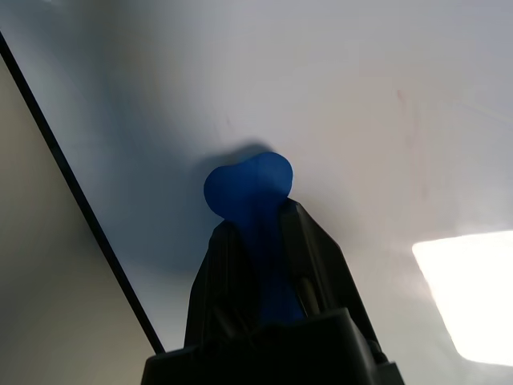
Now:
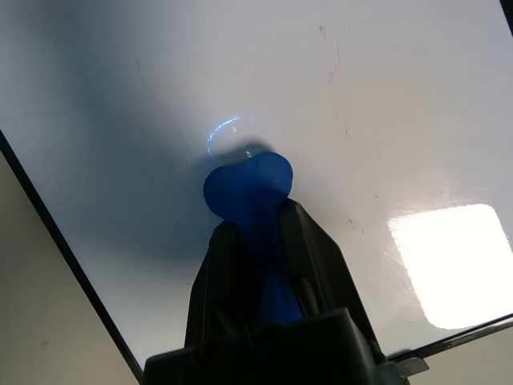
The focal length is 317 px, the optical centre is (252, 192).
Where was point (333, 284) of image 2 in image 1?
on the gripper
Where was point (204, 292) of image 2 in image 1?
on the gripper
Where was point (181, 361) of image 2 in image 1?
on the gripper
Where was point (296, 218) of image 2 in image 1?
on the gripper
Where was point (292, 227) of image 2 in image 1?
on the gripper
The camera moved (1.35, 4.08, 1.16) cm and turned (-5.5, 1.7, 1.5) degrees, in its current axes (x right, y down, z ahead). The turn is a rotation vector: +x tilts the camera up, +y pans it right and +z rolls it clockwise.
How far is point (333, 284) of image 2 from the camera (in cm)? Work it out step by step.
Match in image 1: it moves with the camera, so can't triangulate
Estimated depth ≈ 8.7 cm
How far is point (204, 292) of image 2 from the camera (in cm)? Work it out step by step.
Match in image 1: it moves with the camera, so can't triangulate
Estimated depth ≈ 9.9 cm
